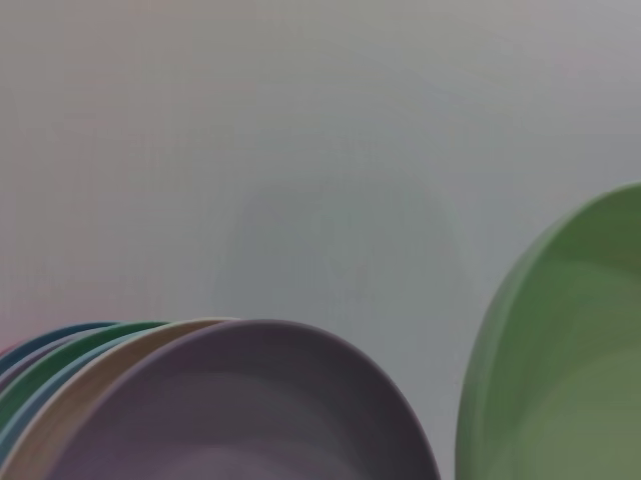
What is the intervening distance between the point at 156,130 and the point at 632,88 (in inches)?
14.89

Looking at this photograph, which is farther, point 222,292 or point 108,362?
point 222,292

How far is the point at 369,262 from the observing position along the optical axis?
1.483 ft

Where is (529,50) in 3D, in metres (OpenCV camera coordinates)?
(0.170, -0.152, 0.487)

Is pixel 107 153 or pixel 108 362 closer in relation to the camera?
pixel 108 362

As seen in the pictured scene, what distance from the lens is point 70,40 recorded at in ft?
1.461

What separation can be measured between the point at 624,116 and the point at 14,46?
1.525 ft

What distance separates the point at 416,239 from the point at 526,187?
98mm

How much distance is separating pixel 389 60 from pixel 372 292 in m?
0.182

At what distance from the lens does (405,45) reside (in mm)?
480

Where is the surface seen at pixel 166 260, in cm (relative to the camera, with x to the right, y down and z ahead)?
(-10.5, 1.3, 43.7)

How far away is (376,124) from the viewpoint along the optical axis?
47.1cm

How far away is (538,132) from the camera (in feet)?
1.579

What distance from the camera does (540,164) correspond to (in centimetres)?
47.9

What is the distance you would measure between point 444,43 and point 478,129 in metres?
0.073

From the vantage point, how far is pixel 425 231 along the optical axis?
46.0 cm

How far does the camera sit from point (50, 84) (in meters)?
0.441

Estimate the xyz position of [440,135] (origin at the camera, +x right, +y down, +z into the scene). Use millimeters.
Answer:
(97, -83, 472)

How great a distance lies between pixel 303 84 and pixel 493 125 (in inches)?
5.92

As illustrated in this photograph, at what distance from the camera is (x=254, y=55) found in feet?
1.543
